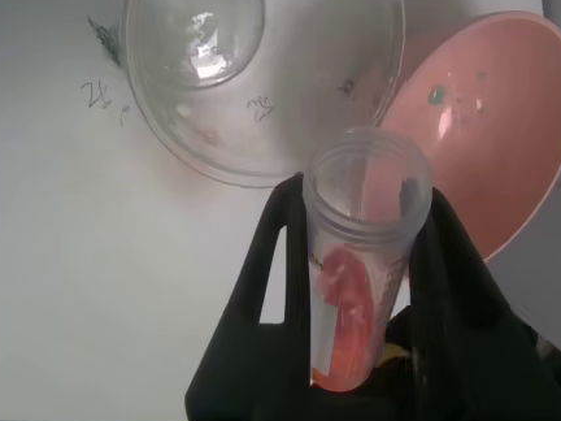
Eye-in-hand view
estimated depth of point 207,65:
20.9 cm
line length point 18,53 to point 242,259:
15.7 cm
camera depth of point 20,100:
18.8 cm
